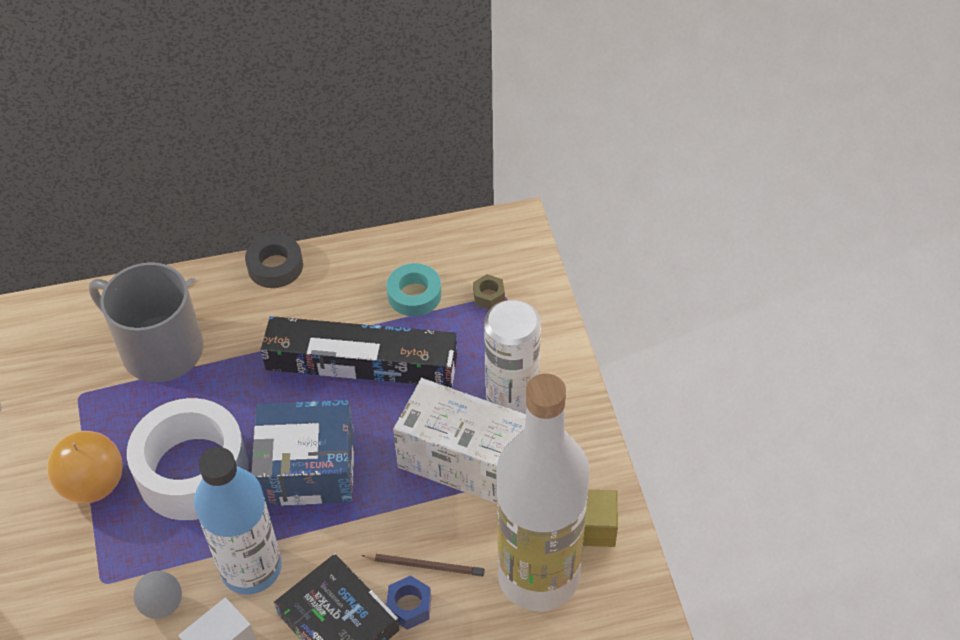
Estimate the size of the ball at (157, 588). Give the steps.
Physical size ≈ 4.1 cm
Edge pixels: (157, 571), (157, 618)
Size in the image = 618 − 571 = 47 px
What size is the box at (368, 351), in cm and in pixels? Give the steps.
Physical size ≈ 19.8 cm
Edge pixels: (262, 342), (455, 359)
Size in the image = √((455 − 262)² + (359 − 342)²) = 194 px
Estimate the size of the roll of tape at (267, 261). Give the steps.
Physical size ≈ 6.2 cm
Edge pixels: (245, 261), (302, 261)
Size in the image = 302 − 245 = 57 px
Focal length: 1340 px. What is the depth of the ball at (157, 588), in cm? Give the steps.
Depth = focal length × physical size / size in the image = 1340 × 4.1 / 47 = 116.9 cm
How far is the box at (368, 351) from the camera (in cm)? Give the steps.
Depth = focal length × physical size / size in the image = 1340 × 19.8 / 194 = 136.8 cm
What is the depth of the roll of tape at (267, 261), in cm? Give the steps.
Depth = focal length × physical size / size in the image = 1340 × 6.2 / 57 = 145.8 cm
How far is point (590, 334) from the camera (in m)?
2.47
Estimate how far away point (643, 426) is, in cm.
234.5
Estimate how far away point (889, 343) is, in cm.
244.4
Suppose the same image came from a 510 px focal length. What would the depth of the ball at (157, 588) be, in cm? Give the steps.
Depth = focal length × physical size / size in the image = 510 × 4.1 / 47 = 44.5 cm
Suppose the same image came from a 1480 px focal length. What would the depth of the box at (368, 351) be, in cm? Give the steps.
Depth = focal length × physical size / size in the image = 1480 × 19.8 / 194 = 151.1 cm
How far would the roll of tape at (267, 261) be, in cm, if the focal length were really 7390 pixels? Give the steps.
Depth = focal length × physical size / size in the image = 7390 × 6.2 / 57 = 803.8 cm
